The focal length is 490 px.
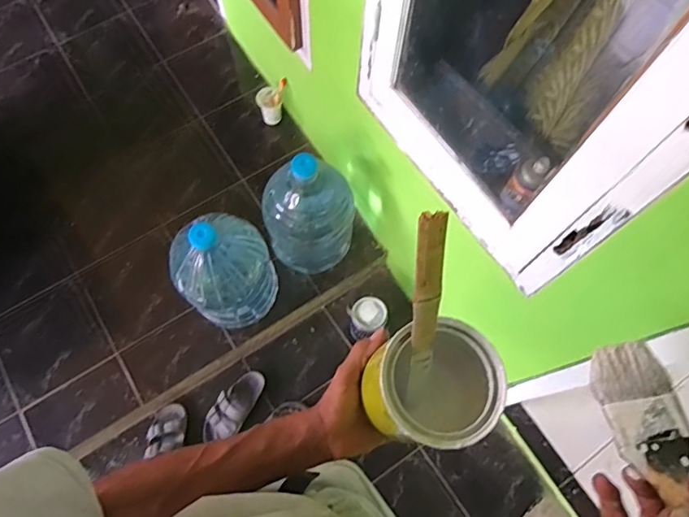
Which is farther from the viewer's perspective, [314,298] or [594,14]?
[314,298]

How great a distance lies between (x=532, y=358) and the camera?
1.157m

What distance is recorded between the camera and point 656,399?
0.345 m

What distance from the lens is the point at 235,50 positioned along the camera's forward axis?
1833mm

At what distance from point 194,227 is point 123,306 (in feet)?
1.928

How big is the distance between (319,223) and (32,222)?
1.017 metres

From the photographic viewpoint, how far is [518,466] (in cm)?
139.3

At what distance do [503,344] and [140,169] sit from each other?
130.3 cm

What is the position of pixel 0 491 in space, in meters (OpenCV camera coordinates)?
(-0.241, 0.163, 0.328)

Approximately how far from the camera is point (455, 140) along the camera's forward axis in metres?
0.920

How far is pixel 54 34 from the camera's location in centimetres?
180.4

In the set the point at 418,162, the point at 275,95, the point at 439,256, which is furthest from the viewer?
the point at 275,95

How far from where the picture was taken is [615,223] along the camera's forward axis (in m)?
0.665

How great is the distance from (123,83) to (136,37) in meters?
0.190

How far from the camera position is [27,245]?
1.508m

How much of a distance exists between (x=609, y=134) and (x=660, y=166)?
2.81 inches

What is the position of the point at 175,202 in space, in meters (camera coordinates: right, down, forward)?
(-0.561, -0.187, 1.586)

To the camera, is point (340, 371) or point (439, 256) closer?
point (439, 256)

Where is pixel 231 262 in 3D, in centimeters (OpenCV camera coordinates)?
(-26.7, 1.1, 112.9)

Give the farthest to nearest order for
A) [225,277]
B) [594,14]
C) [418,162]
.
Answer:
1. [225,277]
2. [418,162]
3. [594,14]

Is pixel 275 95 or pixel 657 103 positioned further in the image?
pixel 275 95

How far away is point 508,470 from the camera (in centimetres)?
138.3

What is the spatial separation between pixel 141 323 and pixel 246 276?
49.3 cm
